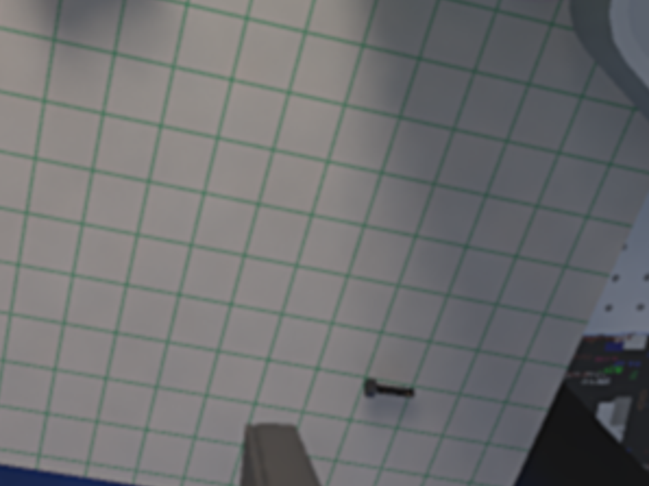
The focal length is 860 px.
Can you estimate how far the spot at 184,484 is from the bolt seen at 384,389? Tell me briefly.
Straight line: 90 millimetres.

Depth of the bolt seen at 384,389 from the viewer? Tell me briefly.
Roughly 338 millimetres from the viewpoint.

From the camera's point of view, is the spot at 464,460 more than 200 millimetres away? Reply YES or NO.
YES.

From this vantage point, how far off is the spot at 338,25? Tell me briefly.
292 millimetres.

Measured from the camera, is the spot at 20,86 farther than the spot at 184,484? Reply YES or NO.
NO.

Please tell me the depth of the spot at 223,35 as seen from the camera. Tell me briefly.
About 285 millimetres from the camera.

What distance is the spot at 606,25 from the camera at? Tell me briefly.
I'd estimate 287 millimetres.

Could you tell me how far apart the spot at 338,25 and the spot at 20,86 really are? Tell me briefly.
I get 106 millimetres.

